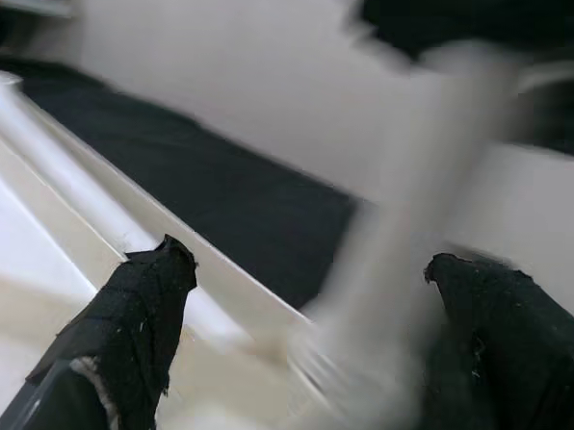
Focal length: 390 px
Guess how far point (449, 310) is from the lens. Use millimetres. 93 millimetres
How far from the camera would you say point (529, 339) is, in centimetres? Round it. 7 centimetres
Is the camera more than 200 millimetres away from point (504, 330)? nope
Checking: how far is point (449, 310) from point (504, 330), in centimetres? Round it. 2 centimetres
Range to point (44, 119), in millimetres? 304 millimetres
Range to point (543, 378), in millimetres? 62 millimetres
